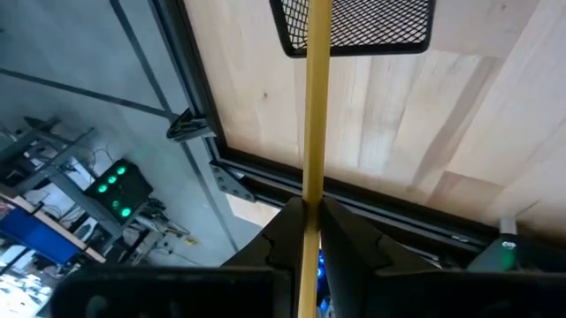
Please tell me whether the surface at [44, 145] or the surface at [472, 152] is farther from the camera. The surface at [44, 145]
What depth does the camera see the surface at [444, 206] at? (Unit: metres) 0.28 m
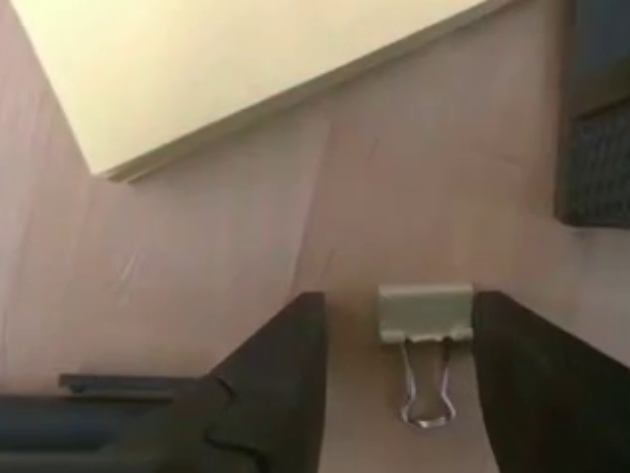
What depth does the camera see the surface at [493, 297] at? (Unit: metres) 0.10 m
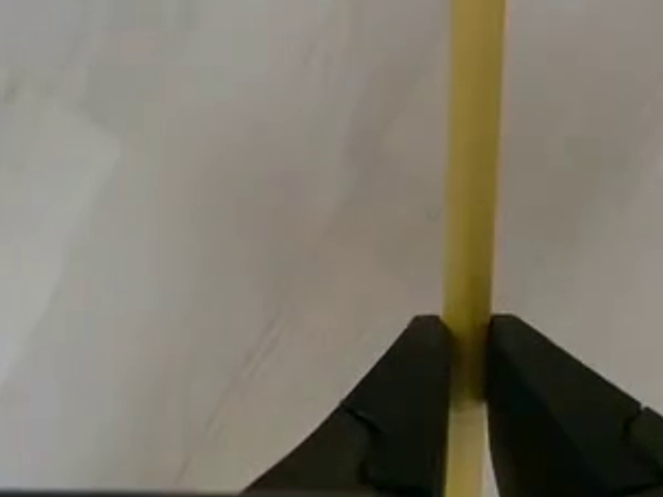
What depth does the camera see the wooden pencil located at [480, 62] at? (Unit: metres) 0.09 m
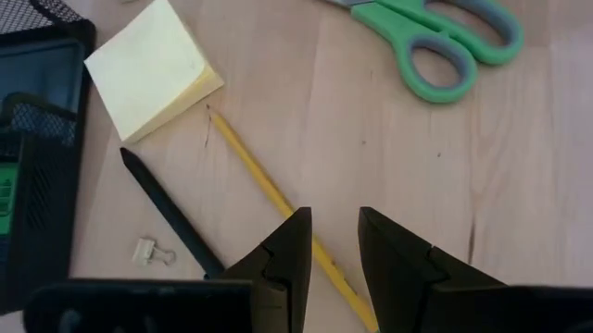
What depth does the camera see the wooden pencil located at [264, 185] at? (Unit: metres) 0.18 m
